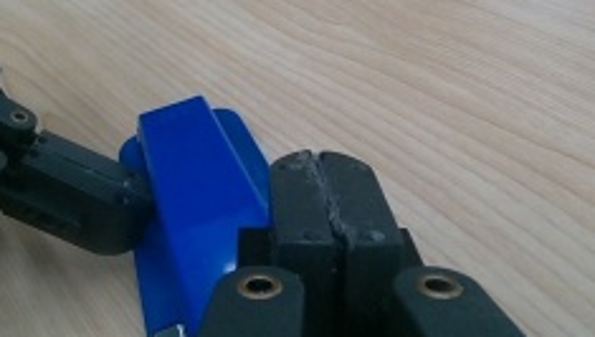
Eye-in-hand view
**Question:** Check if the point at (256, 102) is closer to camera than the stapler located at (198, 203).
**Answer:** No.

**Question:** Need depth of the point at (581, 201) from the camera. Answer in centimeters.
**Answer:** The range from the camera to the point at (581, 201) is 18.6 cm.

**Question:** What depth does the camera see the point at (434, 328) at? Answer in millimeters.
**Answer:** In camera coordinates, the point at (434, 328) has a depth of 64 mm.

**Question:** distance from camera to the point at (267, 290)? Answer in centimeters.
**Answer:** From the viewpoint of this photo, the point at (267, 290) is 7.1 cm away.

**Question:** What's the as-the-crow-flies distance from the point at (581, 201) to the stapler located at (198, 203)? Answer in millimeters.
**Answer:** A straight line from the point at (581, 201) to the stapler located at (198, 203) would be 128 mm long.

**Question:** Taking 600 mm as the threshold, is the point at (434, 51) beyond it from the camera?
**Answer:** No.

